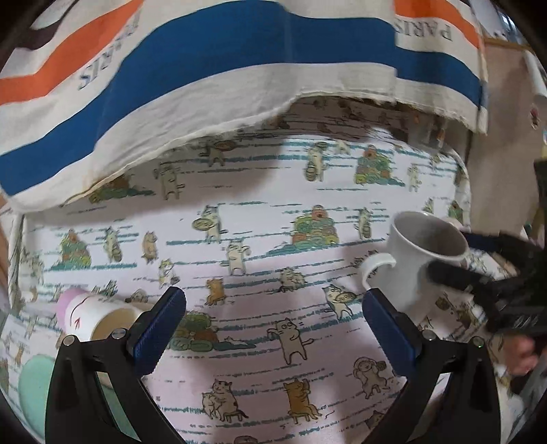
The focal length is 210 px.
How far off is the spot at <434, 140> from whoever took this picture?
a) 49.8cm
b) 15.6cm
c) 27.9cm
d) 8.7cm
c) 27.9cm
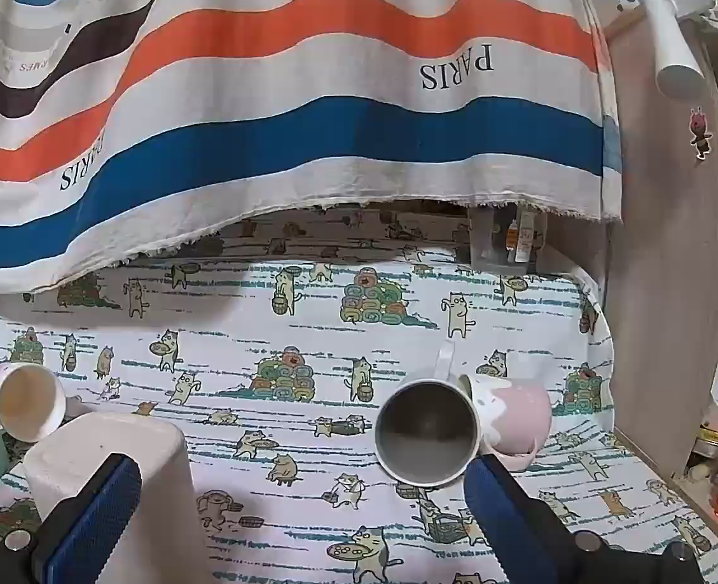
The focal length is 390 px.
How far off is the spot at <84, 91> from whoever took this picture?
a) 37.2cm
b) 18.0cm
a) 37.2cm
